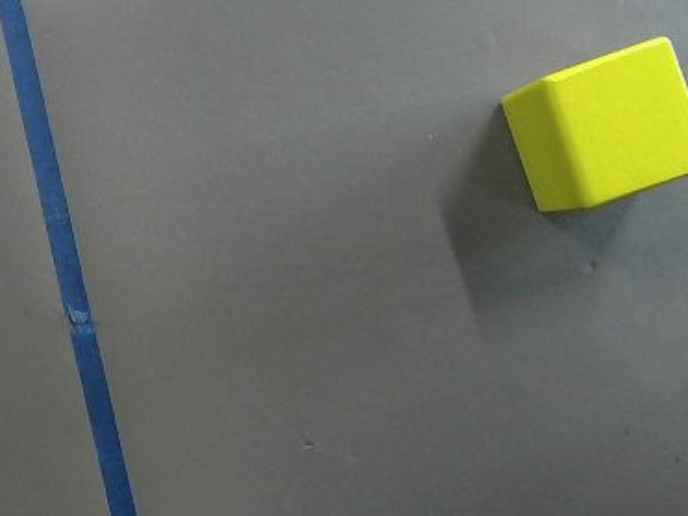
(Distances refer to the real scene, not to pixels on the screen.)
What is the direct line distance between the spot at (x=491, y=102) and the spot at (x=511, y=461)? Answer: about 14.5 cm
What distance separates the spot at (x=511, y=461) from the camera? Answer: about 35.6 cm
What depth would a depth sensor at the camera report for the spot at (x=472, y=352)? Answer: about 35.3 cm
